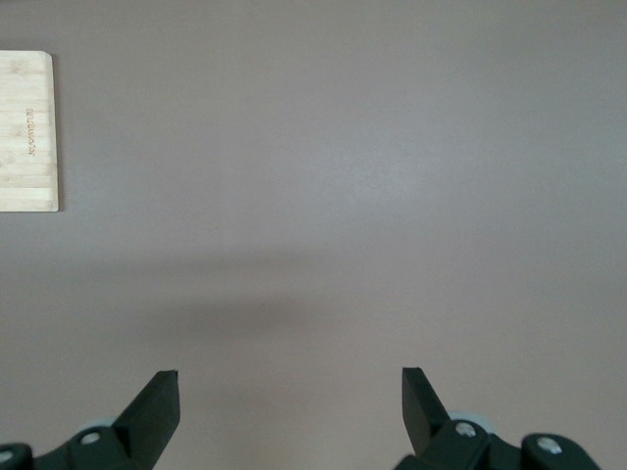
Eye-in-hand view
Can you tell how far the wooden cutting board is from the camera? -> 57.8 centimetres
